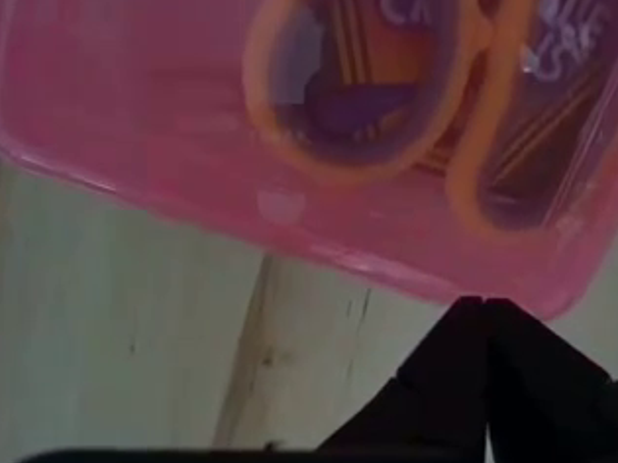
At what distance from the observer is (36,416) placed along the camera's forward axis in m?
0.216

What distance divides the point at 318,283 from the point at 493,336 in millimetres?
101

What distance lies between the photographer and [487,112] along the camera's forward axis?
15.6 centimetres

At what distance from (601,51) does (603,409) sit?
113mm

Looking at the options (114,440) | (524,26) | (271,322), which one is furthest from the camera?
(114,440)

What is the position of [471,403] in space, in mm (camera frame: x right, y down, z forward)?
(17, 18, 66)

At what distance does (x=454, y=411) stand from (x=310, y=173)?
112mm

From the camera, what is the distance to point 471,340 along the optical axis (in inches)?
3.33

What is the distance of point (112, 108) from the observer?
0.173 m

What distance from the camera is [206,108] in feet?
0.552

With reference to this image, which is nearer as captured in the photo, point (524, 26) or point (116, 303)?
point (524, 26)

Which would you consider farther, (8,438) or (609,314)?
(8,438)

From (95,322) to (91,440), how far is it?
0.043 metres

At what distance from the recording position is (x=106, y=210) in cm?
18.5

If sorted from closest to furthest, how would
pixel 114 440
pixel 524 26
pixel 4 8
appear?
pixel 524 26
pixel 4 8
pixel 114 440

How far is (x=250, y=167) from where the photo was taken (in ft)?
0.567

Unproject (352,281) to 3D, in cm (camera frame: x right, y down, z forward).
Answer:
(1.3, 1.4, 18.2)

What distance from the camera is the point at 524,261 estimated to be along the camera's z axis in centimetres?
17.1

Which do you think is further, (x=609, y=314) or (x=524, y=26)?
(x=609, y=314)

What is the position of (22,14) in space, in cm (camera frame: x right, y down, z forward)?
(-6.7, -5.2, 16.7)

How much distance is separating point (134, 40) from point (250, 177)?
0.043m

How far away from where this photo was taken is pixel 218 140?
171 millimetres

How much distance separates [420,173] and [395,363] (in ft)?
0.199
